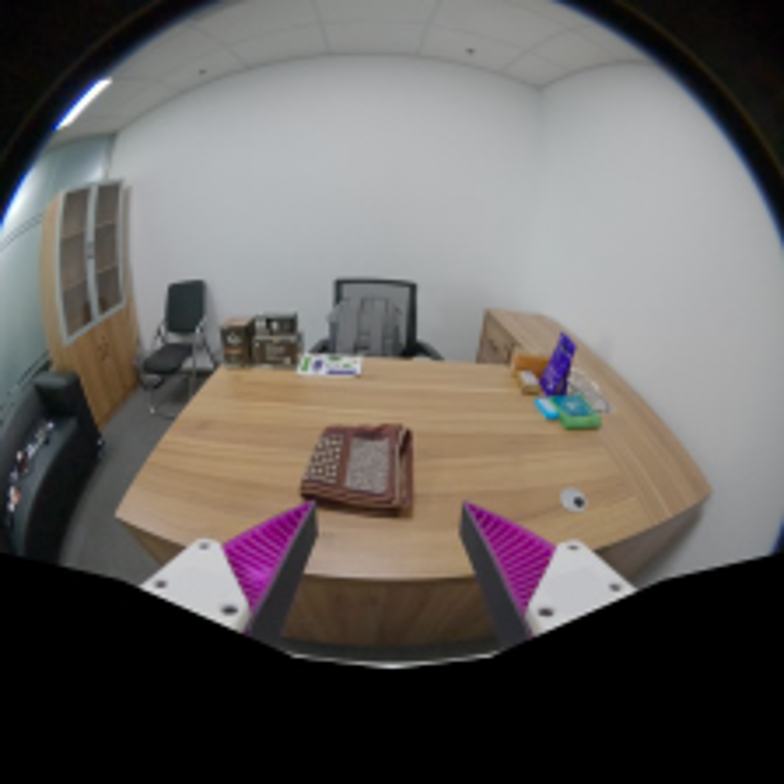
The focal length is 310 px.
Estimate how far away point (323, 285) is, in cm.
188.8
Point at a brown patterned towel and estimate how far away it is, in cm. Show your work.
Location: (362, 467)
Edge pixels: (309, 467), (411, 467)
Apparent size = 411 - 309 = 102 px
True size ~ 19.0 cm
Depth = focal length * true size / apparent size = 310 * 19.0 / 102 = 57.7 cm
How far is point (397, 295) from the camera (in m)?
1.472
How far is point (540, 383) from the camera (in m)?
0.925
